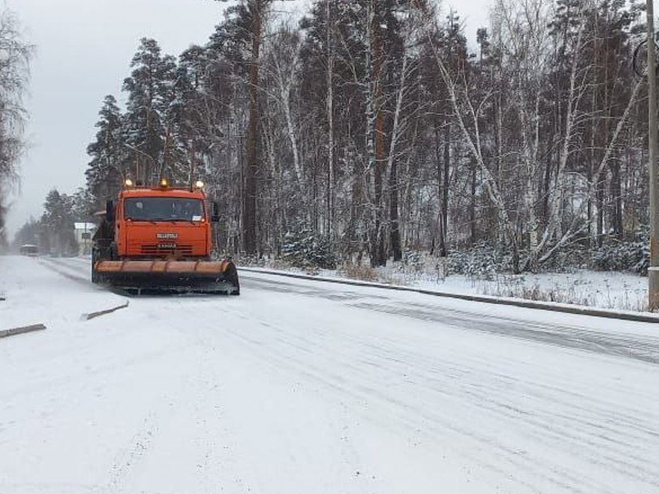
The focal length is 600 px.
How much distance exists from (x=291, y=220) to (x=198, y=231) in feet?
72.7

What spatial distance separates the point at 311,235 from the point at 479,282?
9.93 metres

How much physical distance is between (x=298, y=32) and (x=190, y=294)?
20.5 m

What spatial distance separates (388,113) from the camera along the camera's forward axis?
2822cm

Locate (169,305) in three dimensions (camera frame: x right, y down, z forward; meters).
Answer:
(-3.55, 1.30, 13.59)

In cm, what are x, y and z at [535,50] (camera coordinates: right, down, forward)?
(743, -710, 2128)

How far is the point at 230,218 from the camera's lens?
44.2 m

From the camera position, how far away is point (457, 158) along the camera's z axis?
4310 centimetres

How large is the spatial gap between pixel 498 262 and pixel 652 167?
1087cm

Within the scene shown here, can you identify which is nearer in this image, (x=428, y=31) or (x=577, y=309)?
(x=577, y=309)

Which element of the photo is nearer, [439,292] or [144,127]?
[439,292]

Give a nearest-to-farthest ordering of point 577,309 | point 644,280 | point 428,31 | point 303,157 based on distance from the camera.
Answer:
point 577,309, point 644,280, point 428,31, point 303,157

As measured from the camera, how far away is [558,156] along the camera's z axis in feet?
93.7

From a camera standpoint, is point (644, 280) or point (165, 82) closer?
point (644, 280)

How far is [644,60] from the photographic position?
988 inches

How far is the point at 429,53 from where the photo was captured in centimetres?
2765

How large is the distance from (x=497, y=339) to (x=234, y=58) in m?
28.7

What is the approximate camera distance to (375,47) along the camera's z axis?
27542 mm

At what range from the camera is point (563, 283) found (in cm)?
2025

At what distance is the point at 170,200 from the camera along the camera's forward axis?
656 inches

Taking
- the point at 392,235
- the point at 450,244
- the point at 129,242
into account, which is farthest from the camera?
the point at 450,244

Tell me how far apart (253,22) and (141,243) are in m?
19.5

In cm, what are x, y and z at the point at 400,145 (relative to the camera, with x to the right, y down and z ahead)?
(378, -539, 3175)
